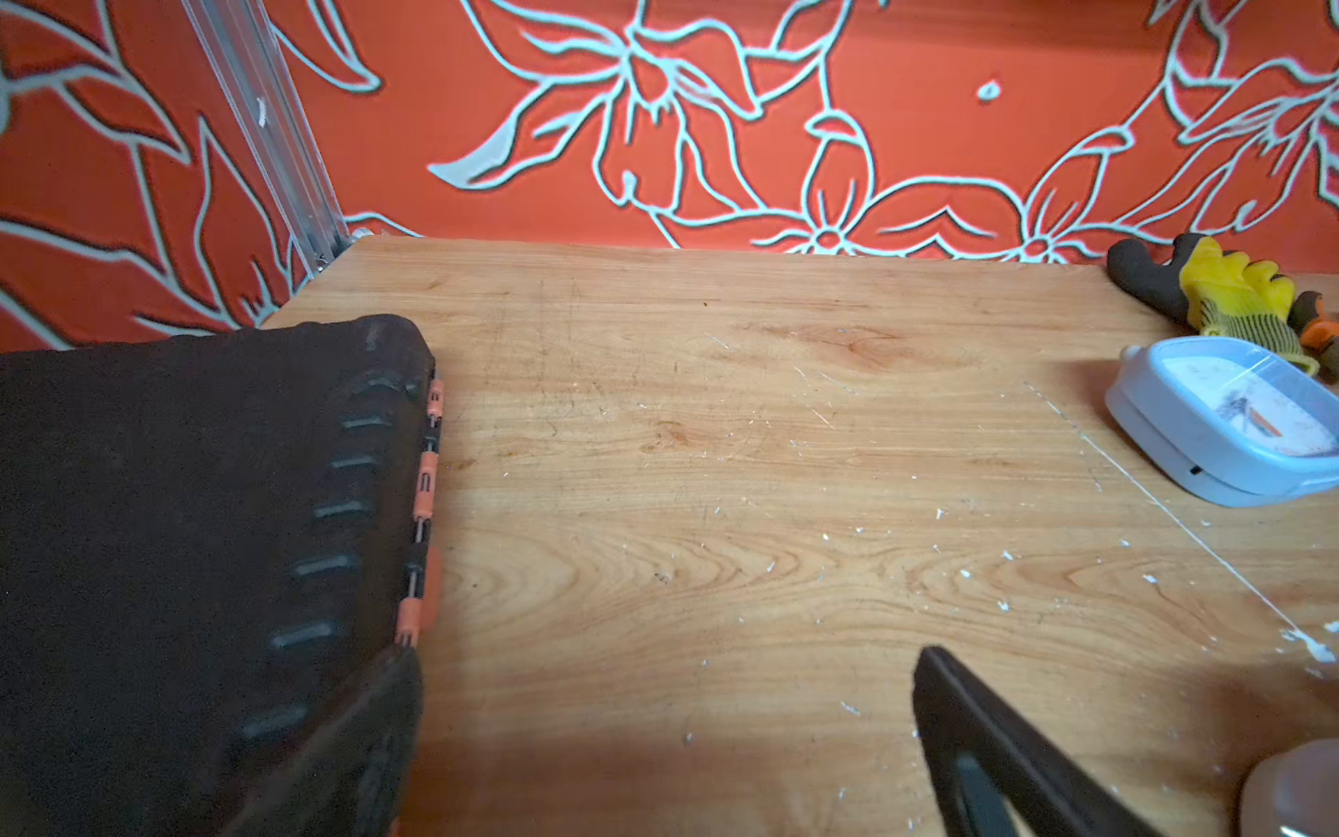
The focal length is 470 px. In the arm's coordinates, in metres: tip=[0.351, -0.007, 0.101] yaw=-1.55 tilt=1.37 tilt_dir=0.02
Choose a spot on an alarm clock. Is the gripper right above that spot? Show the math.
Alarm clock: at (1224, 413)
Spot straight below the gripper: (668, 802)
Gap right in the image: about 0.295 m
Gap up in the image: about 0.151 m
Image right, in the arm's axes = (cos(yaw), sin(yaw)) = (cos(-1.55), sin(-1.55)) = (0.021, -1.000)
Image up, in the arm's axes = (-sin(yaw), cos(yaw)) = (1.000, 0.021)
Move = gap right * image right + gap up * image up = 0.295 * (0.021, -1.000) + 0.151 * (1.000, 0.021) = (0.157, -0.292) m
Goal = tip + move = (0.351, -0.007) + (0.157, -0.292) = (0.508, -0.299) m
Length of the move = sqrt(0.157^2 + (-0.292)^2) = 0.332 m
Lined up (within 0.02 m)? 0.332 >= 0.02, so no
